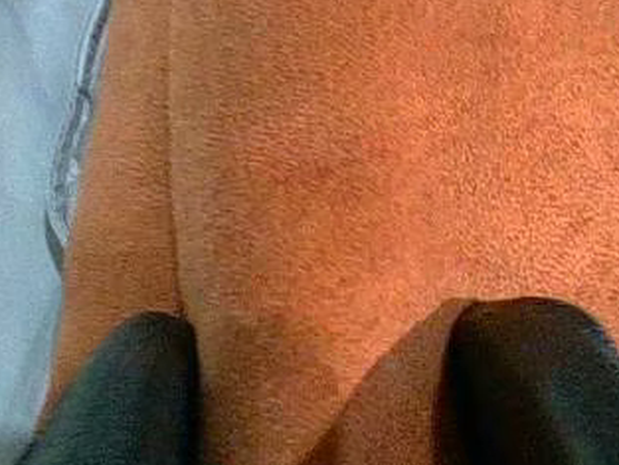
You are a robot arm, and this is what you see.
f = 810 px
Measured from the camera, point (424, 99) is 9.7 cm away.
Point (493, 44) is at a depth of 10.2 cm.
The depth of point (432, 372) is 8.8 cm.
The range from the camera to point (374, 376) is 8.6 cm.
Straight-line distance, point (374, 376) to point (155, 321): 2.4 cm.
The depth of point (309, 442) is 8.2 cm.
In camera coordinates, point (333, 86) has a depth of 9.4 cm.
The distance between the camera and point (155, 321) comes out to 8.5 cm.
